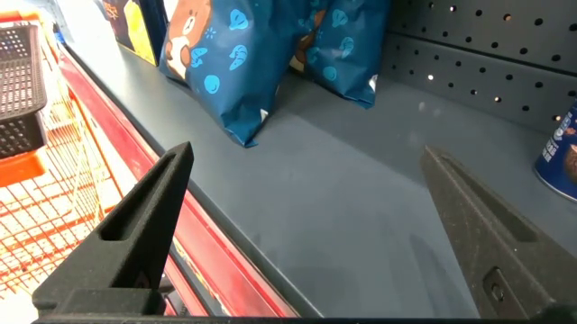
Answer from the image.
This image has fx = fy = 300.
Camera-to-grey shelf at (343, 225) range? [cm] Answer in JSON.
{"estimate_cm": 21.1}
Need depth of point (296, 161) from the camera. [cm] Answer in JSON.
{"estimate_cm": 26.5}
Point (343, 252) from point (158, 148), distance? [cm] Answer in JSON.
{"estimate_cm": 19.5}
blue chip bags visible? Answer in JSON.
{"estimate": true}
